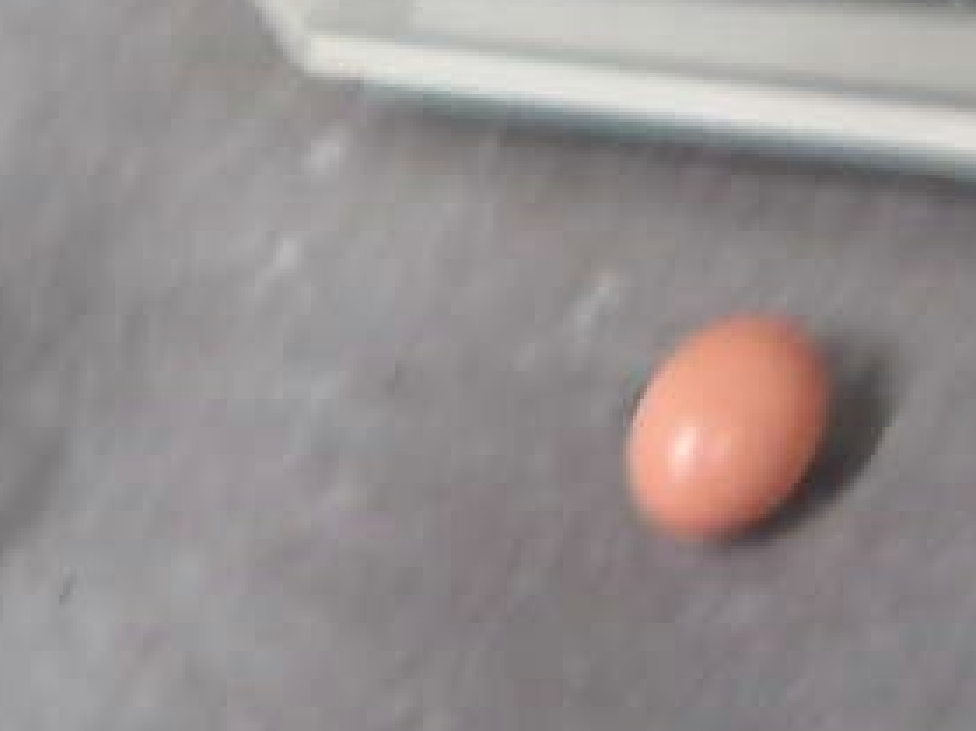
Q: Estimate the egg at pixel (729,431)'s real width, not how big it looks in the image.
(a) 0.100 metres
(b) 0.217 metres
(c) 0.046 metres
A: c
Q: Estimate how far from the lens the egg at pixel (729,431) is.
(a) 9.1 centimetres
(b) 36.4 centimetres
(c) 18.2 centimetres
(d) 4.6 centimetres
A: b
